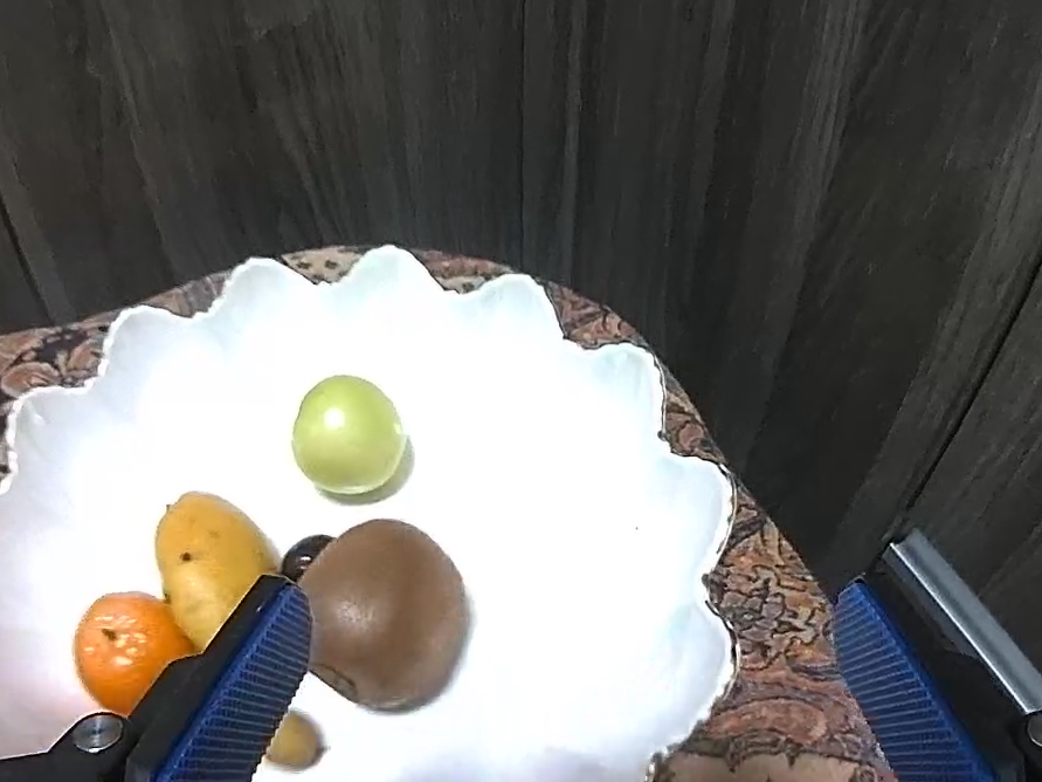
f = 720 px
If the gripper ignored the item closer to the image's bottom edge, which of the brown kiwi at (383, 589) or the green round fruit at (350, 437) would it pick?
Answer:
The green round fruit
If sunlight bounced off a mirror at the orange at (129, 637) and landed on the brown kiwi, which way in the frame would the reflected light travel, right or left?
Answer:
Right
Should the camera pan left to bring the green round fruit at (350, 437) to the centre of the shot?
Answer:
Yes
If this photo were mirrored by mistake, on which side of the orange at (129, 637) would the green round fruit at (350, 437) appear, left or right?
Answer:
Left
